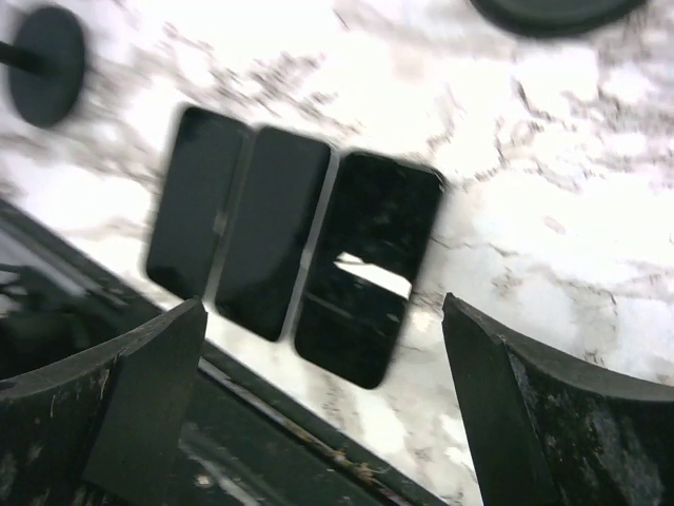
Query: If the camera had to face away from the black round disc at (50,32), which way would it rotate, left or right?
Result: right
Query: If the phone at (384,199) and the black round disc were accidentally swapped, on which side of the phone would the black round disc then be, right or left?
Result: right
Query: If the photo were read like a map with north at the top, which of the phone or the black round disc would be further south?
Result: the phone
